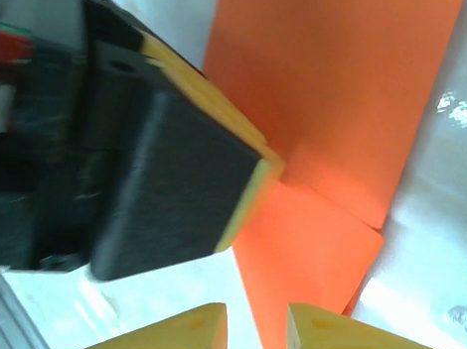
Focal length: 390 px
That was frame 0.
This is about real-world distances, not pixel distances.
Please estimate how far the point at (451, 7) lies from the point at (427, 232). The straight-line distance between the point at (451, 7) and the point at (427, 232) is 6.8 centimeters.
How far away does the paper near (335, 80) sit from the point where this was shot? From the lens, the paper near (335, 80) is about 13.3 centimeters away.
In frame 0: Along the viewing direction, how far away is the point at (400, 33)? The depth of the point at (400, 33) is 11.8 centimeters.
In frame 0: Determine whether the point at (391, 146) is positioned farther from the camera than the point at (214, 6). No
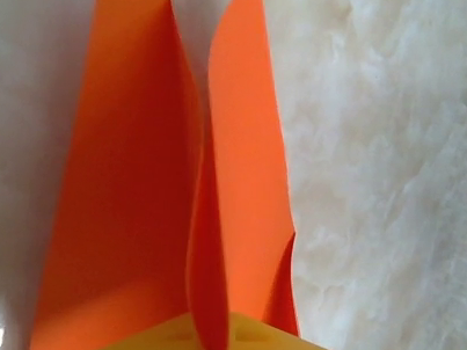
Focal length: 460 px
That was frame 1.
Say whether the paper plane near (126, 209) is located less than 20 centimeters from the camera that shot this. Yes
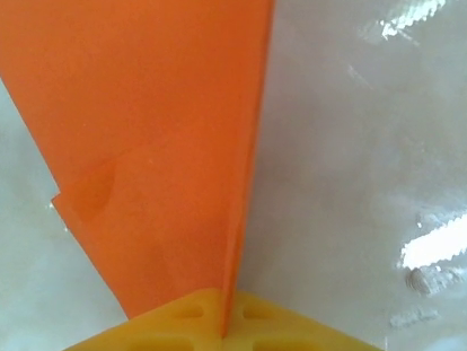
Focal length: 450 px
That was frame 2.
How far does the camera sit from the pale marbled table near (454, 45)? The z-distance from the camera to the pale marbled table near (454, 45) is 9.0 centimeters.
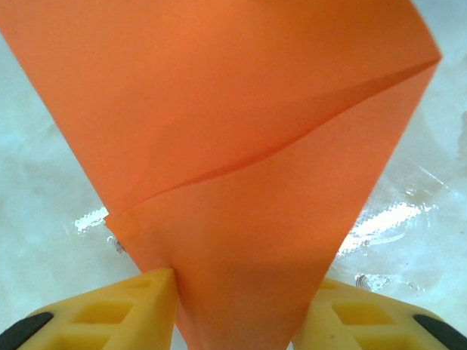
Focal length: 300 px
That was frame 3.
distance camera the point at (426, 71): In camera coordinates, the point at (426, 71) has a depth of 8.7 centimeters.
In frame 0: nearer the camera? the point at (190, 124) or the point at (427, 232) Of the point at (427, 232) and the point at (190, 124), the one nearer the lens is the point at (190, 124).
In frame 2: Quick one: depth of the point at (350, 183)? The point at (350, 183) sits 9.9 centimeters from the camera.
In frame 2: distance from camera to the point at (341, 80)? The range from the camera to the point at (341, 80) is 9.4 centimeters.
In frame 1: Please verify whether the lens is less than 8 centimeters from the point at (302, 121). No
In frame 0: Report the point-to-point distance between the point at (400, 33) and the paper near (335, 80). Taking depth into account, the point at (400, 33) and the paper near (335, 80) are 2.5 centimeters apart.
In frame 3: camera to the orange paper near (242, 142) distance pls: By my estimate, the orange paper near (242, 142) is 8.6 centimeters from the camera.
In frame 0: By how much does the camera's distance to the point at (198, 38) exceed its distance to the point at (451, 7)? Along the depth axis, the point at (198, 38) lies beyond the point at (451, 7) by 5.9 centimeters.
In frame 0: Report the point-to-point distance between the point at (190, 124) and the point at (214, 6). From the point at (190, 124) to the point at (214, 6) it is 9.2 centimeters.
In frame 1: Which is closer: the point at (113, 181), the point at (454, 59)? The point at (113, 181) and the point at (454, 59) differ in depth, and the closer of them is the point at (113, 181).
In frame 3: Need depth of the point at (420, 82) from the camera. In camera coordinates, the point at (420, 82) has a depth of 8.6 centimeters.
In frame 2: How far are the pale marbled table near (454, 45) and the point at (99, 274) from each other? The distance separating the pale marbled table near (454, 45) and the point at (99, 274) is roughly 9.6 centimeters.
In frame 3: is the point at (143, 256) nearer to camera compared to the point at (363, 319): No
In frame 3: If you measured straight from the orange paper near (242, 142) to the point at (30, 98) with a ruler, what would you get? From the orange paper near (242, 142) to the point at (30, 98) it is 7.0 centimeters.
